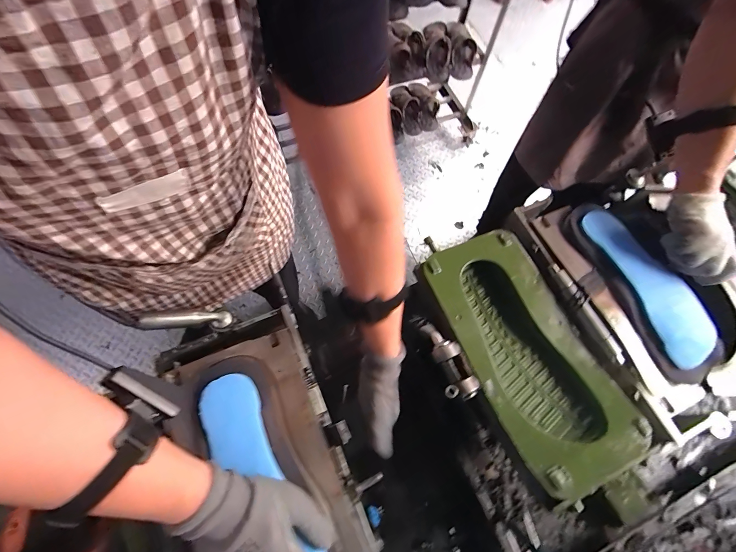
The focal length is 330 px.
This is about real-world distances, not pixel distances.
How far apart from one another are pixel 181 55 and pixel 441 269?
0.410 m

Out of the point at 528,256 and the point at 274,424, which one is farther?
the point at 528,256

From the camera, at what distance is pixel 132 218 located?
267mm

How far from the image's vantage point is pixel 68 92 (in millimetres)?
150

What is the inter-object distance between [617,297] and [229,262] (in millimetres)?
568

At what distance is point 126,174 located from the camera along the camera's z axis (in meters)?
0.212

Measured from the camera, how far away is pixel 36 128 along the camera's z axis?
6.08 inches

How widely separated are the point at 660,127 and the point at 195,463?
742 mm

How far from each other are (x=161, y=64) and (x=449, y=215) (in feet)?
4.821

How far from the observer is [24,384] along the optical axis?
217mm

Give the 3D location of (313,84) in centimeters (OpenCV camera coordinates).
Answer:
(-4.0, -13.9, 23.7)

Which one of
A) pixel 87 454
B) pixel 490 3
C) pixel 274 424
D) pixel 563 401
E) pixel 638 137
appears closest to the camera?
pixel 87 454

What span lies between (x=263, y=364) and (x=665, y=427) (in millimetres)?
558

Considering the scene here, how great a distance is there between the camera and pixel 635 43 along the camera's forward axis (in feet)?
2.064

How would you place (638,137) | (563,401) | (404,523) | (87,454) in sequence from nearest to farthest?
1. (87,454)
2. (563,401)
3. (404,523)
4. (638,137)

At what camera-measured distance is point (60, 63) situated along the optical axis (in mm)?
142

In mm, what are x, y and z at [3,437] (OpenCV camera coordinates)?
(-225, 100, 202)

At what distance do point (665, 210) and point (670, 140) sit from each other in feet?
0.393

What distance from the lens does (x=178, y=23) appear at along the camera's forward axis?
0.167m

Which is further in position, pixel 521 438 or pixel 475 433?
pixel 475 433

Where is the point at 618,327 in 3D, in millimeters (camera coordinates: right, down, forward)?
(363, 75, 474)

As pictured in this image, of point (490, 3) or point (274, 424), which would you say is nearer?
point (274, 424)

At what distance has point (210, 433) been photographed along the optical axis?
390 millimetres
